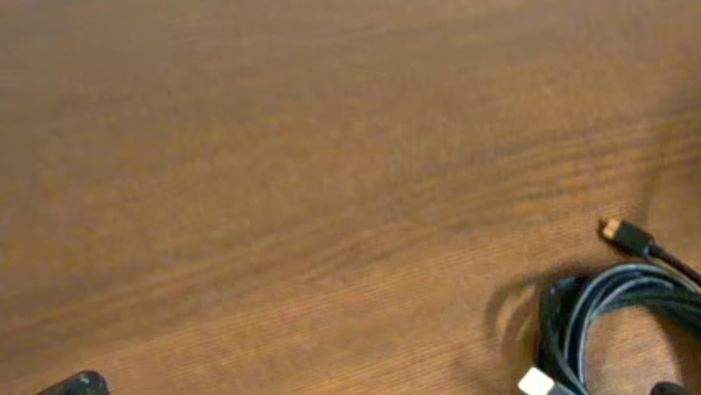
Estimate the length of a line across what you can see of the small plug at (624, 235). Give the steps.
Physical size ≈ 3.0 cm
Opposite edges: (601, 224), (648, 247)
Size in the image = √((648 - 601)² + (247 - 224)²) = 52 px
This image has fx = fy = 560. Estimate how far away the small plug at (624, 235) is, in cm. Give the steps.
Distance = focal length × physical size / size in the image = 560 × 3.0 / 52 = 32.3 cm
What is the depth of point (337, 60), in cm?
39.1
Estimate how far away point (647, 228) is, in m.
0.34
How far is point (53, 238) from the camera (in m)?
0.31
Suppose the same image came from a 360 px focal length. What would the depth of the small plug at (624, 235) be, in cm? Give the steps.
Distance = focal length × physical size / size in the image = 360 × 3.0 / 52 = 20.8 cm
